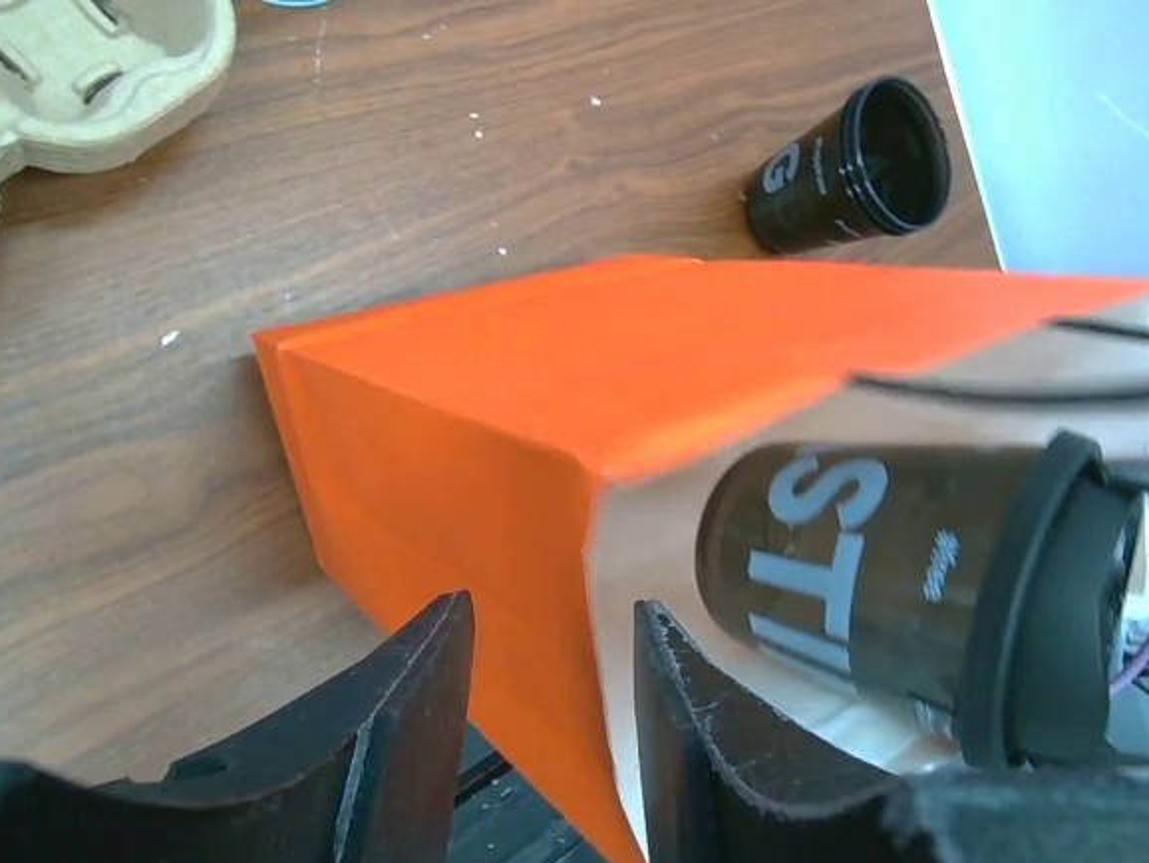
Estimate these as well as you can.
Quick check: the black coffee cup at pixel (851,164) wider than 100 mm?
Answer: No
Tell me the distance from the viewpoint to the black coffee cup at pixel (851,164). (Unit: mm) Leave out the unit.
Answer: 431
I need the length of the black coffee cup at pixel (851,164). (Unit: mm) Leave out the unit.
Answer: 117
